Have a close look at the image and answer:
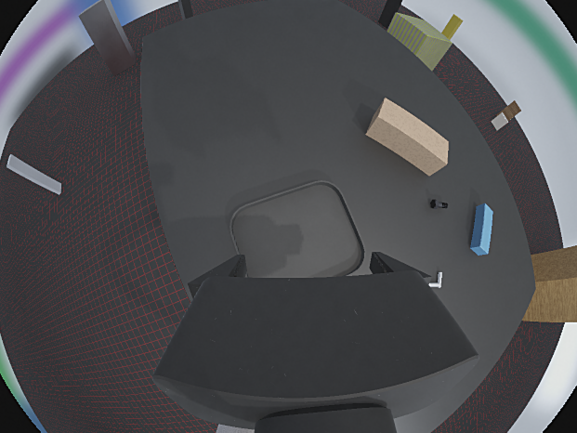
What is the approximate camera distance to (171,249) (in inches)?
10.11

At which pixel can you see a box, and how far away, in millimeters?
(409, 137), 274 millimeters

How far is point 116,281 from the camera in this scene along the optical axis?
84.4cm

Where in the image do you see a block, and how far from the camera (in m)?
(481,229), 0.276 m

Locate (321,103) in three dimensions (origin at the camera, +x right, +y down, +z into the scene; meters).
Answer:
(0.059, -0.205, 0.335)

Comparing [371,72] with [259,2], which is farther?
[259,2]

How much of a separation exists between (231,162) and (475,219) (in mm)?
481

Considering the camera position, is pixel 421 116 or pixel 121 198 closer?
pixel 421 116

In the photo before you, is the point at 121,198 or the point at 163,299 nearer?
the point at 163,299

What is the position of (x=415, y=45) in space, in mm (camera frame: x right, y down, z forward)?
(678, -918, 681)

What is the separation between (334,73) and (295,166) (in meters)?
0.256

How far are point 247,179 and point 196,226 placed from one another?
9.8 centimetres

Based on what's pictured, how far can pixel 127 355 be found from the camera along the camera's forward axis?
74.2cm

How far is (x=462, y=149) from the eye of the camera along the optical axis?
0.351 metres

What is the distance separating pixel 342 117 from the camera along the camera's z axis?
13.01 inches

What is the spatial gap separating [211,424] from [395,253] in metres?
1.342

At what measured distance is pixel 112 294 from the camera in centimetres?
82.3

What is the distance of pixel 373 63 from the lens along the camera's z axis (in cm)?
39.0

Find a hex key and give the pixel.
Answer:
(438, 282)

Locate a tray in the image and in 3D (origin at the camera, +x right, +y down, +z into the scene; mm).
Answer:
(299, 234), at (15, 24, 273)

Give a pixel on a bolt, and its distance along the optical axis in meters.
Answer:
(437, 203), 0.289 meters

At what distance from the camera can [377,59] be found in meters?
0.398
